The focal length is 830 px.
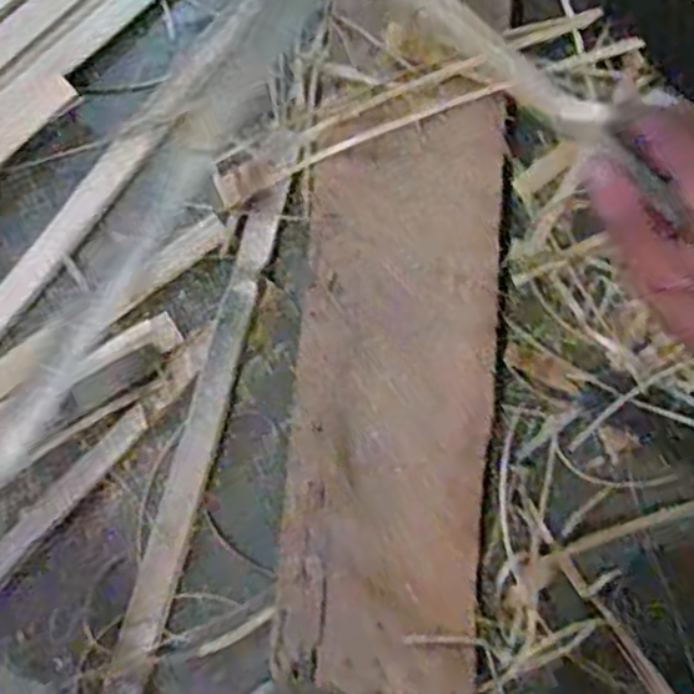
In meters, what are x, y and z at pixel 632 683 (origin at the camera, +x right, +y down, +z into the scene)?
(0.173, 0.204, 0.531)

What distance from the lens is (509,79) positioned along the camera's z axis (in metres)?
0.539

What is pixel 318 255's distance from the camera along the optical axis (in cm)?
51.4

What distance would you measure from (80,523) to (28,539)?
0.108 feet

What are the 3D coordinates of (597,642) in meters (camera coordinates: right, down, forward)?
(0.154, 0.181, 0.534)

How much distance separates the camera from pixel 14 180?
0.553m

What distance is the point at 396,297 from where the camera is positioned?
1.696ft

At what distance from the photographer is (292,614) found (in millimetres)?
485

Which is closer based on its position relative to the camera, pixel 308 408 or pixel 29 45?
pixel 308 408

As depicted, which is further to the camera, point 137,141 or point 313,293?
point 137,141

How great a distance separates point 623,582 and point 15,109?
0.508 meters

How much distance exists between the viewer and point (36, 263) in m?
0.547

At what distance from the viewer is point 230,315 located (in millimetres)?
548

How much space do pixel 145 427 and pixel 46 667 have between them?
0.155 meters

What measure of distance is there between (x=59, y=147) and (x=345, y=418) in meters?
0.272

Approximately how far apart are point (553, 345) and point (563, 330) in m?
0.012

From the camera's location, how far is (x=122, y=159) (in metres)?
0.558

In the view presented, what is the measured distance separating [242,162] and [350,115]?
0.081m

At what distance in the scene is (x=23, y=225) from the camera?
0.550 metres

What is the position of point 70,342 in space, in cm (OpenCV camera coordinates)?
(-18.2, -0.3, 53.7)
